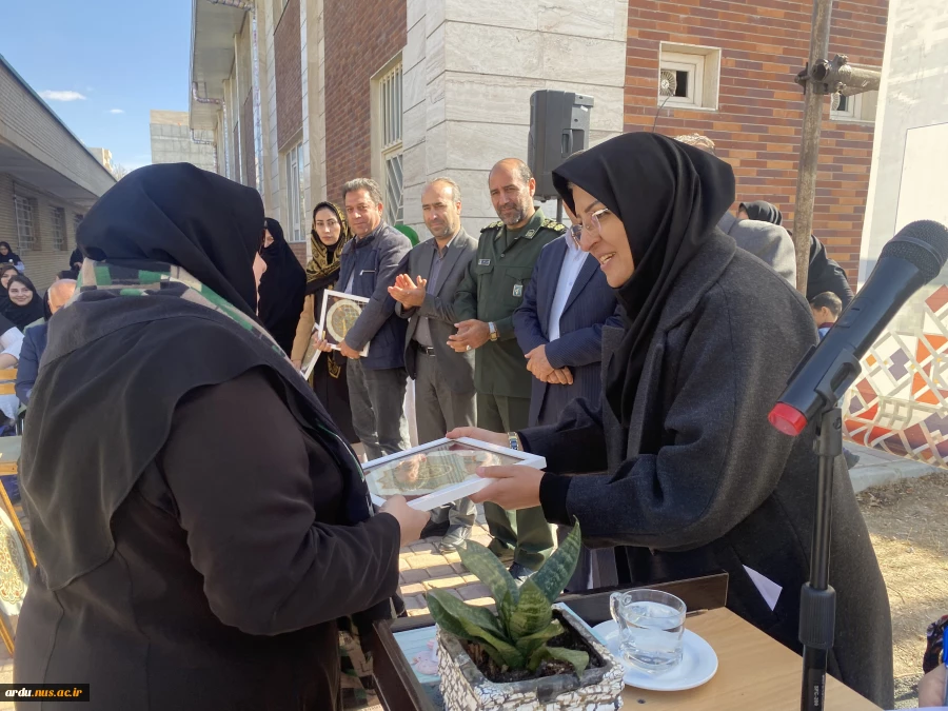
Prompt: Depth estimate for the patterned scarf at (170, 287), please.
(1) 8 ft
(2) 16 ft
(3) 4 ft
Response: (3) 4 ft

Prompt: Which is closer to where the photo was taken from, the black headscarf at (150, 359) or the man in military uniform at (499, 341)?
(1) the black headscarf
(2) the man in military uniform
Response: (1) the black headscarf

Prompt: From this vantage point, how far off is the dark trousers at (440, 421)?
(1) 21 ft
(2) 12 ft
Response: (2) 12 ft

